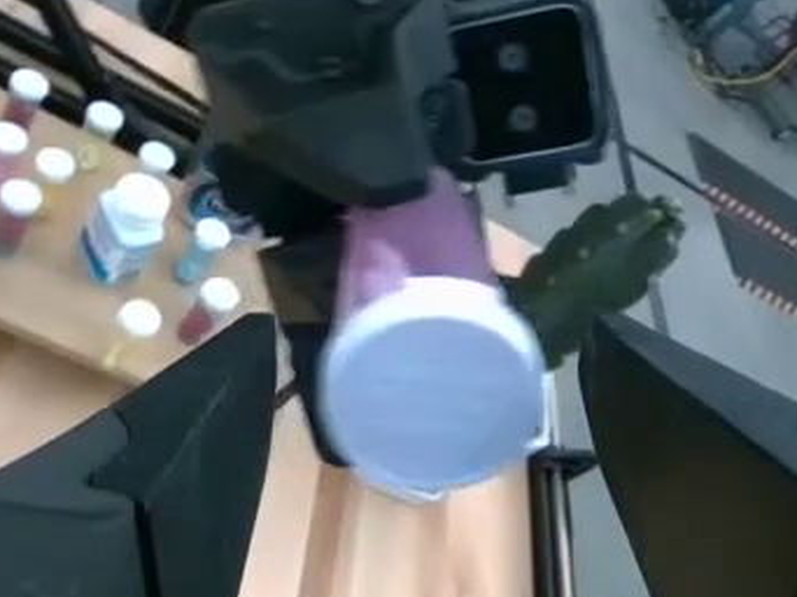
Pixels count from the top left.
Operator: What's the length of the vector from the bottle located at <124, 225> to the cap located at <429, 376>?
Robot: Roughly 47.4 cm.
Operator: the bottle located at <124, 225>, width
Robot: Something like 5.3 cm.
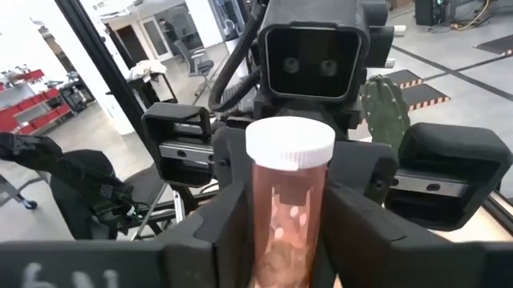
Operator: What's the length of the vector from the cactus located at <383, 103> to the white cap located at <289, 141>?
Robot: Roughly 38.8 cm.
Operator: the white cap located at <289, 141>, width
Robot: Something like 2.7 cm.
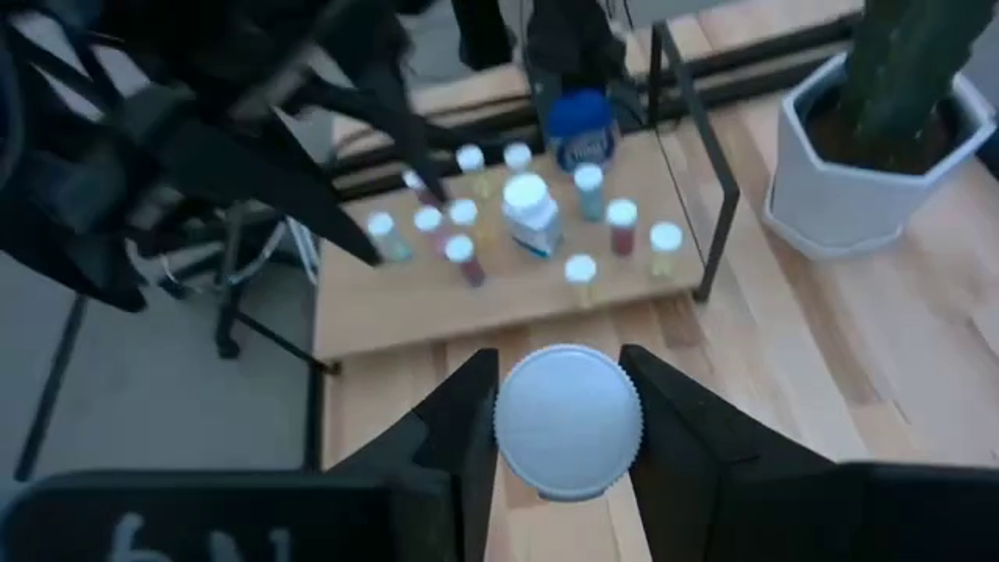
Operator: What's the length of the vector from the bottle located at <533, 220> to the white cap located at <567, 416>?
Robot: Roughly 38.4 cm.
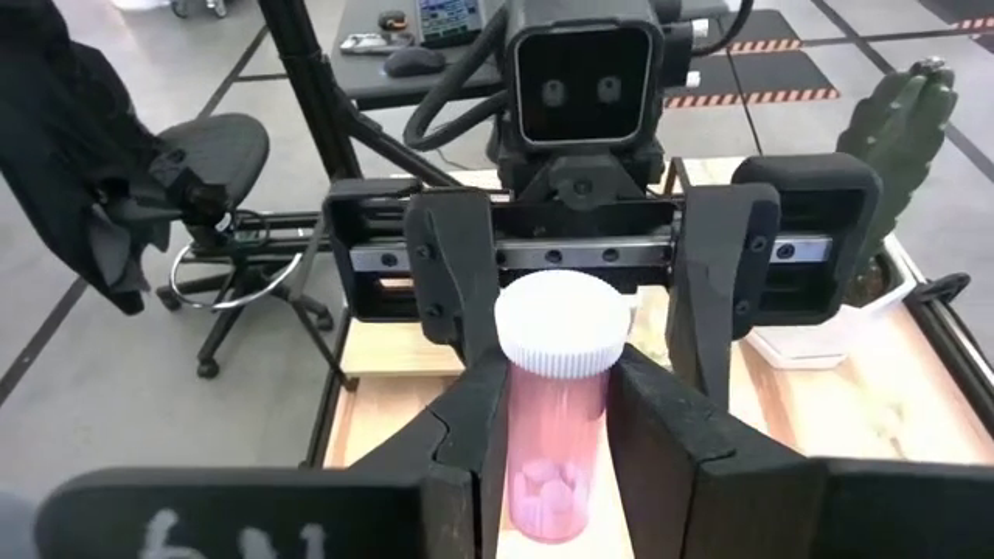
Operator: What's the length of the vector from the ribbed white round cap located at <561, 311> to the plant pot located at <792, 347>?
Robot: Roughly 56.8 cm.
